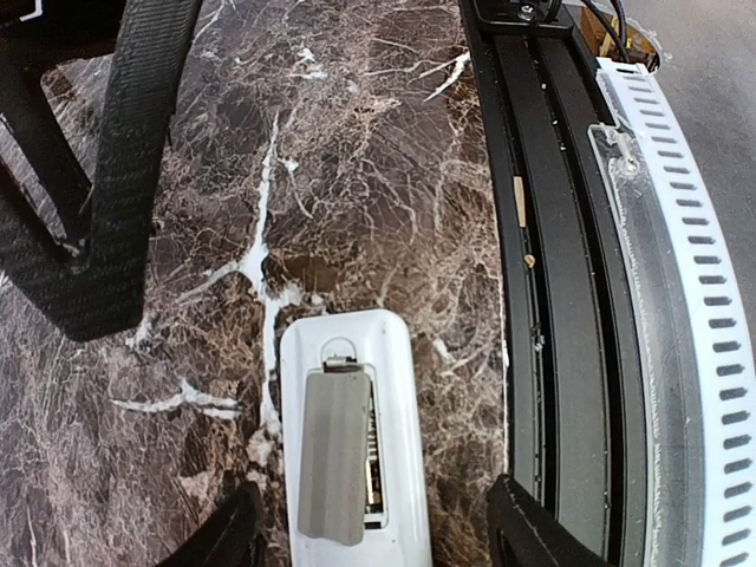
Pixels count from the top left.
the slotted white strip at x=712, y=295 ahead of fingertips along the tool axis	7 cm
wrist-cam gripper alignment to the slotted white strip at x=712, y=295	Right by 16 cm; up by 2 cm
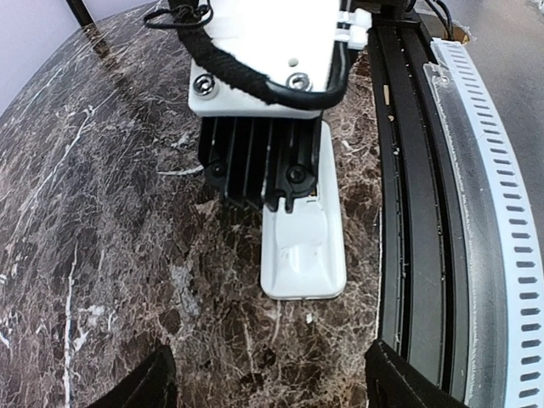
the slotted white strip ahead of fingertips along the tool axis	8 cm
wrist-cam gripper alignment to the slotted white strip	Right by 18 cm; up by 1 cm
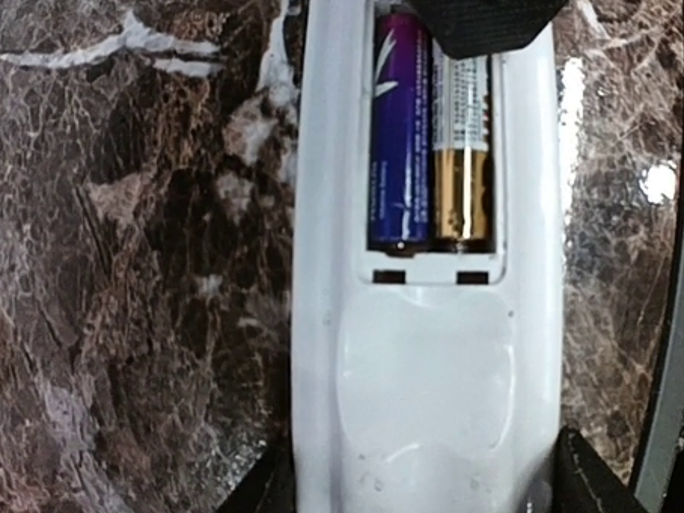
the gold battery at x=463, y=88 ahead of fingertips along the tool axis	3 cm
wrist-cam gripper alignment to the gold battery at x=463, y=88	Right by 1 cm; up by 7 cm
